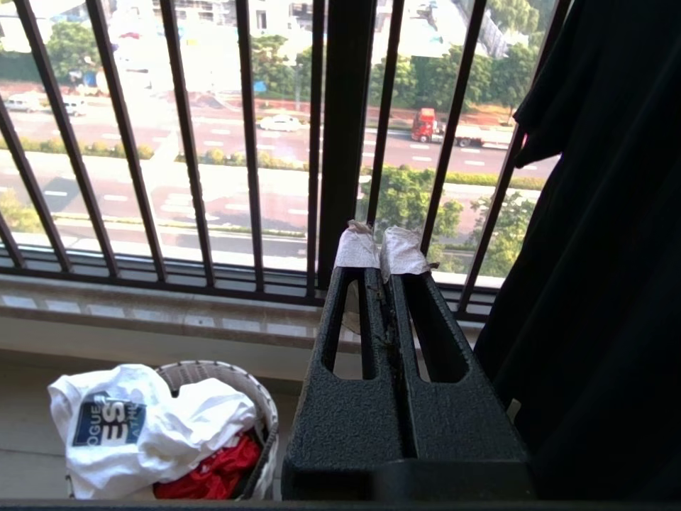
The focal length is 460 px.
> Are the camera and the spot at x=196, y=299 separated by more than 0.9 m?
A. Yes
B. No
A. Yes
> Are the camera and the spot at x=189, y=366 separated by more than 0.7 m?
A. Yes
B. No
A. Yes
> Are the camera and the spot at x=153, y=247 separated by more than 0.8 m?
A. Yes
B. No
A. Yes
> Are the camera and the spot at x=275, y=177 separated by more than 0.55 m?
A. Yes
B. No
A. Yes
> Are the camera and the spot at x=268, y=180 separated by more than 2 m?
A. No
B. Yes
A. No
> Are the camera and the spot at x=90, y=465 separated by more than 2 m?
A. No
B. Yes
A. No
